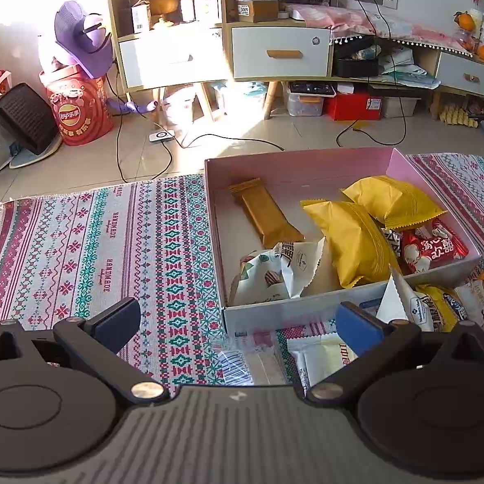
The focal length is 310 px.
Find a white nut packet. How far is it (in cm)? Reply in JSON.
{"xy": [276, 273], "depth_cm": 23.6}
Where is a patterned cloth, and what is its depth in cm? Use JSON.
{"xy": [64, 255], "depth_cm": 30.2}
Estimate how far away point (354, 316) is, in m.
0.12
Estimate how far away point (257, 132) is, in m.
1.11
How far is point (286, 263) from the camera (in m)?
0.22
